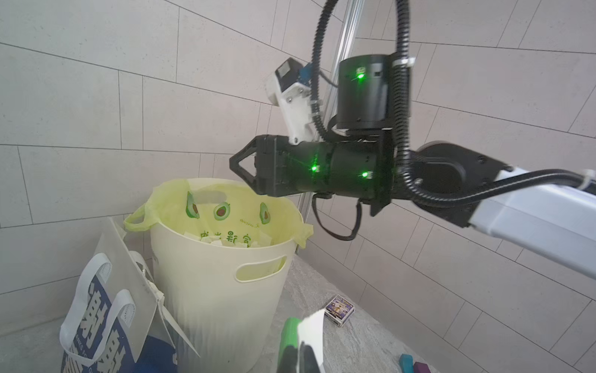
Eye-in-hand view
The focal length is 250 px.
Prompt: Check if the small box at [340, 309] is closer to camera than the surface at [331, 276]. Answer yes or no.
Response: Yes

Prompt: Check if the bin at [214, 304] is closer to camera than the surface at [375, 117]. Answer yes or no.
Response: No

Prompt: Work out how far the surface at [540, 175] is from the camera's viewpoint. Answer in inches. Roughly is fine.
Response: 8 inches

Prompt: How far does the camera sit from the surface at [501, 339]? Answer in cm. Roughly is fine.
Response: 54 centimetres

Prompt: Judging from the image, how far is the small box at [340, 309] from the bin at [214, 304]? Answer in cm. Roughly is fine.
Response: 43 centimetres

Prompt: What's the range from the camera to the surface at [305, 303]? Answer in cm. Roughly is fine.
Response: 67 centimetres

